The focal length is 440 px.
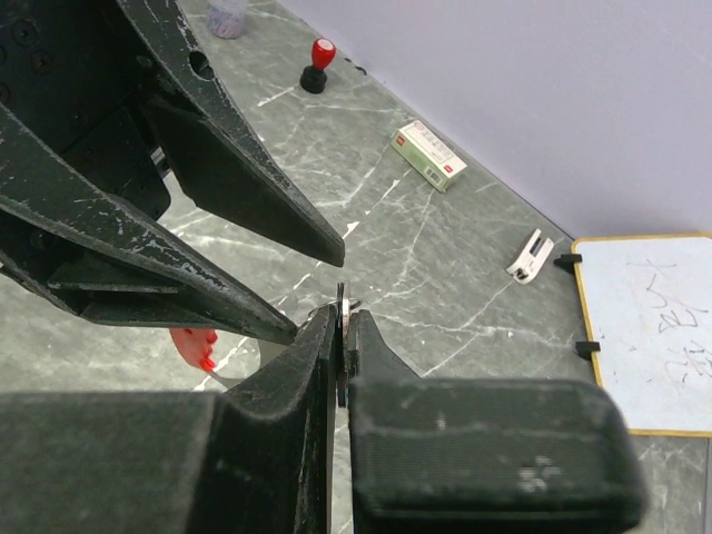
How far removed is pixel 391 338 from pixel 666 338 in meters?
0.39

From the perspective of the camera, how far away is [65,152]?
0.14 meters

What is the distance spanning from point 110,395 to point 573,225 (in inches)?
32.95

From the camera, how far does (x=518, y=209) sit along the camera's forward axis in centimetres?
74.1

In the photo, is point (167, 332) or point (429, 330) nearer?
point (167, 332)

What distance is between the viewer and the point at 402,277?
0.58m

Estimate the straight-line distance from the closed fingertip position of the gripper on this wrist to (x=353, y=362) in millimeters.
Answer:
52

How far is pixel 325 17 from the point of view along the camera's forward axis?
2.520 ft

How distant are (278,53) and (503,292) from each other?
1.698 feet

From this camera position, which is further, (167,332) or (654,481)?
(654,481)

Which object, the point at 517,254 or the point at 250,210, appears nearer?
the point at 250,210

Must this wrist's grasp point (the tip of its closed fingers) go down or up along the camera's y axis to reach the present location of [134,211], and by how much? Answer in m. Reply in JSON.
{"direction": "up", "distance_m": 0.031}

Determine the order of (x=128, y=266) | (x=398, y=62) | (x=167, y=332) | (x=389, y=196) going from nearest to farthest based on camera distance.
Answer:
(x=128, y=266), (x=167, y=332), (x=389, y=196), (x=398, y=62)

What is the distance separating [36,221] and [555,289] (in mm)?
688

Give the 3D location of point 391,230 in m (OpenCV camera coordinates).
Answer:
(0.037, -0.046, 0.611)

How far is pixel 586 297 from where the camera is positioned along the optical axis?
0.65m

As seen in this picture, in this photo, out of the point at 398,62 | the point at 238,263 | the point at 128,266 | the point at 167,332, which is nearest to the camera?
the point at 128,266

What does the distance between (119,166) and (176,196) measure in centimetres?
38.3

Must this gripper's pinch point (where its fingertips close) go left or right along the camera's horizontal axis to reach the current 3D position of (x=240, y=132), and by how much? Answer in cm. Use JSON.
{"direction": "left", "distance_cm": 3.8}

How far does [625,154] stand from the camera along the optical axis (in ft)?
2.13

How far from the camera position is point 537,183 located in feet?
2.48

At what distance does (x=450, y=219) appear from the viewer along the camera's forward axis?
666 millimetres

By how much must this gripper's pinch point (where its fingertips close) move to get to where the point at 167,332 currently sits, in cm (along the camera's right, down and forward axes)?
(-19.3, 5.1, 28.5)

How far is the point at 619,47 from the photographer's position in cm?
57.2

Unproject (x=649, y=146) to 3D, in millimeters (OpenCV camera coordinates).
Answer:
(413, -170, 627)

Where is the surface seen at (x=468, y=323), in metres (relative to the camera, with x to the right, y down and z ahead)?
(0.139, 0.079, 0.582)

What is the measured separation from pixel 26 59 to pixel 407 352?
461 millimetres
